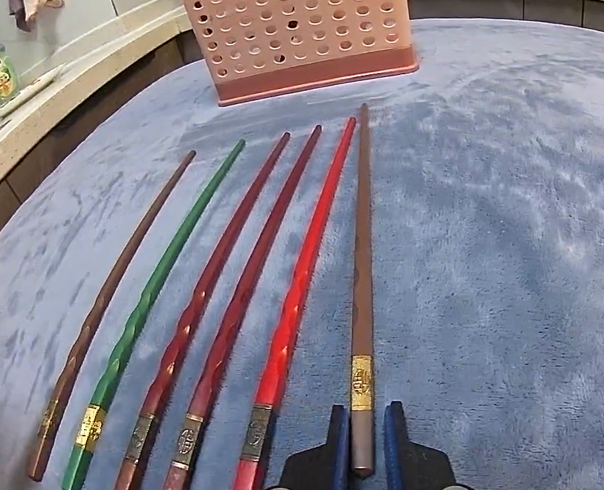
Q1. For this image, determine the depth of the spot at (x=600, y=124).
A1. about 20.8 centimetres

Q2. For this image, determine the depth of the spot at (x=421, y=203).
A2. about 18.6 centimetres

Q3. For this image, determine the depth of the spot at (x=438, y=475).
A3. about 7.7 centimetres

Q4. For this image, determine the depth of the spot at (x=245, y=451).
A4. about 11.7 centimetres

Q5. For this image, determine the depth of the spot at (x=180, y=48).
A5. about 79.9 centimetres

Q6. For this image, determine the depth of the spot at (x=261, y=338).
A6. about 15.5 centimetres

